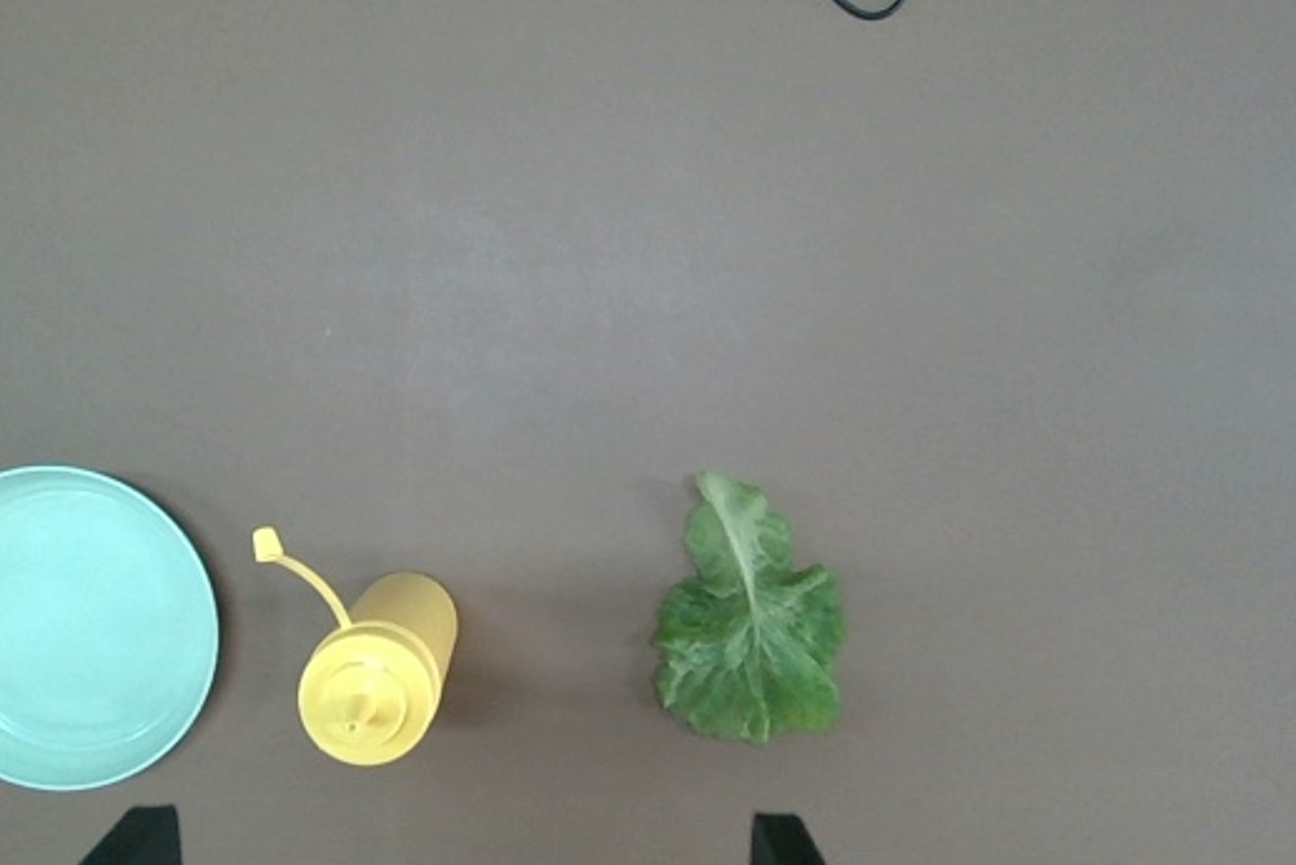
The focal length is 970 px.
- Does the yellow bottle appear to the left or to the right of the leaf in the frame?
(A) left
(B) right
- A
- Select right or left: where is the green plate at x=58, y=633 relative to the yellow bottle in the photo?
(A) right
(B) left
- B
- Is the leaf too wide for the fingers, given they open to 45 mm?
(A) Yes
(B) No
- A
